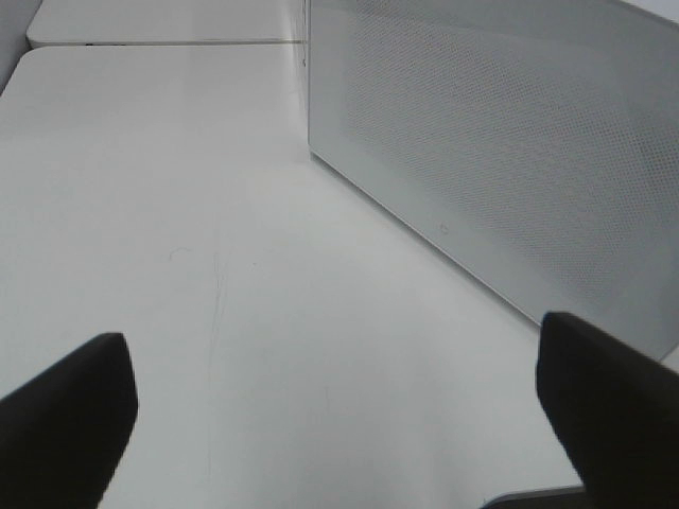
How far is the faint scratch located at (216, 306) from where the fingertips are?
I'd put it at 31.2 cm.

